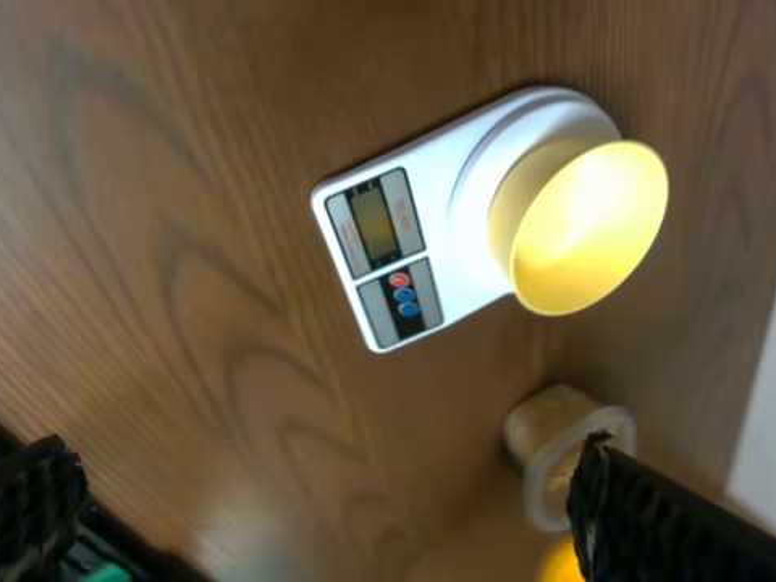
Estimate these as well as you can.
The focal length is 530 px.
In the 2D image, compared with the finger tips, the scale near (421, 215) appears higher.
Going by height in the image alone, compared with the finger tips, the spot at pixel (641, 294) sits higher.
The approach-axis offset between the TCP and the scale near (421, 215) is 11 in.
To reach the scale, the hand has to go right.
